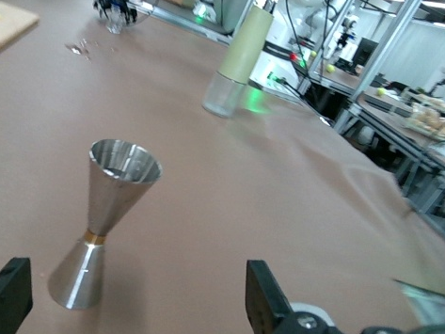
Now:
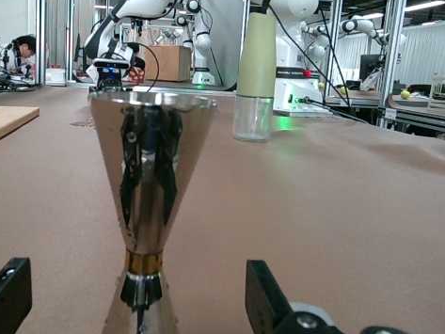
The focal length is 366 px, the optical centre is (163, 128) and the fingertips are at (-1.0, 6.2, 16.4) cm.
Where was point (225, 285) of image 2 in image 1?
[144, 245]
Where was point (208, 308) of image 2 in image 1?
[128, 257]
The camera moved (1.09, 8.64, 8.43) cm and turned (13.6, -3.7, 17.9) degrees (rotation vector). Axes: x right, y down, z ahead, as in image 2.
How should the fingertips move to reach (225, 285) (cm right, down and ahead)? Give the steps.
Same point in image 1: (144, 245)
Lens distortion: small
With the camera's turn undone = (144, 245) rotated by (-13.6, 3.7, -17.9) degrees = (222, 346)
Shift in y = 346 - 285 = 61 px
Pixels from centre = 346 - 128 = 218 px
Depth = (focal length * move down - pixels from centre * move ahead) / shift = (366 * 8.64 - 218 * 8.43) / 61 = (3162.24 - 1837.74) / 61 = 1324.5 / 61 = 21.7 cm
Right of the camera = (x - centre x) * depth / focal length = (225 - 163) * 21.7 / 366 = 3.7 cm
Down from the camera = (y - centre y) * depth / focal length = (285 - 128) * 21.7 / 366 = 9.3 cm
Offset = (right, down, depth) - fingertips = (3.7, 9.3, 21.7) - (-1.0, 6.2, 16.4) = (4.7, 3.1, 5.3) cm
Would closing now pinch that exact spot? no
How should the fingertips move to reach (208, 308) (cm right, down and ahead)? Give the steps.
Same point in image 1: (128, 257)
Lens distortion: small
With the camera's turn undone = (128, 257) rotated by (-13.6, 3.7, -17.9) degrees = (210, 366)
Shift in y = 366 - 308 = 58 px
Pixels from centre = 366 - 128 = 238 px
Depth = (focal length * move down - pixels from centre * move ahead) / shift = (366 * 8.64 - 238 * 8.43) / 58 = (3162.24 - 2006.34) / 58 = 1155.9 / 58 = 19.9 cm
Right of the camera = (x - centre x) * depth / focal length = (208 - 163) * 19.9 / 366 = 2.4 cm
Down from the camera = (y - centre y) * depth / focal length = (308 - 128) * 19.9 / 366 = 9.8 cm
Offset = (right, down, depth) - fingertips = (2.4, 9.8, 19.9) - (-1.0, 6.2, 16.4) = (3.4, 3.6, 3.5) cm
Would closing now pinch that exact spot? no
